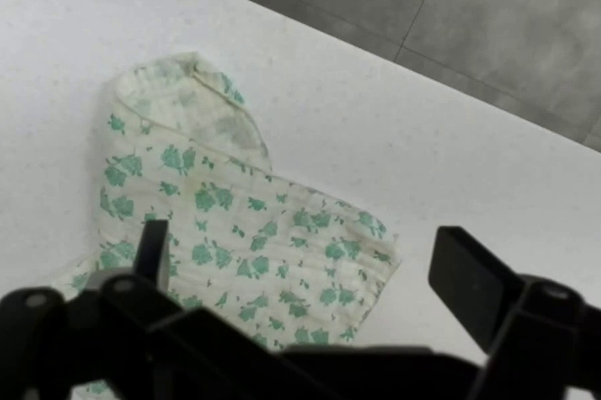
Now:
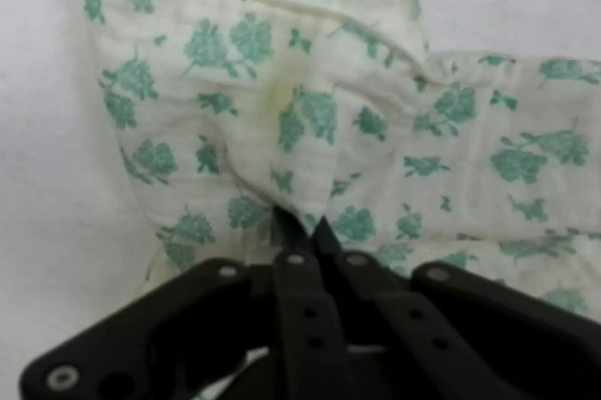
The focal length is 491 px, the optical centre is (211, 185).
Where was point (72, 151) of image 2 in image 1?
out of view
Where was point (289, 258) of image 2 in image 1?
on the gripper
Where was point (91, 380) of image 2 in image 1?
on the gripper
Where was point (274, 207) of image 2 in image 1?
moved
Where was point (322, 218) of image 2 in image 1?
moved
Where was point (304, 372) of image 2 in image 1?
on the gripper
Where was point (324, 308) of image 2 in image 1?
on the gripper
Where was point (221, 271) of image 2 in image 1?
on the gripper
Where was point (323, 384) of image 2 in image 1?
on the gripper
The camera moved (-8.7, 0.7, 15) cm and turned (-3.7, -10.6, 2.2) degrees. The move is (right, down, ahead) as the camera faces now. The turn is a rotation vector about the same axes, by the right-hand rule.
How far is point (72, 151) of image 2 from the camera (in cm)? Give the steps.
Same point in image 1: out of view, so can't triangulate
Depth ≈ 19.0 cm
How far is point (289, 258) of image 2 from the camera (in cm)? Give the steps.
Same point in image 1: it moves with the camera, so can't triangulate
Depth ≈ 12.8 cm
